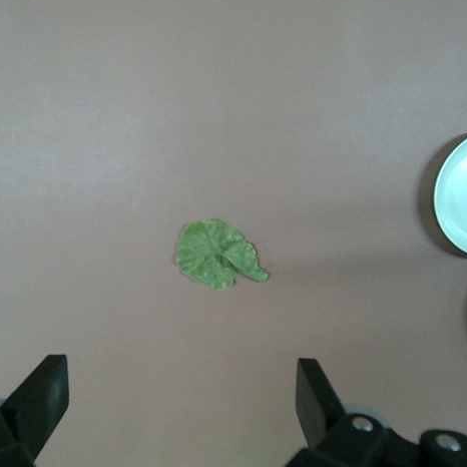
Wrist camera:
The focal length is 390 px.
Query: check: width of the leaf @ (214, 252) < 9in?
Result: Yes
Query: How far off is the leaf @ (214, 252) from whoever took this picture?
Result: Approximately 602mm.
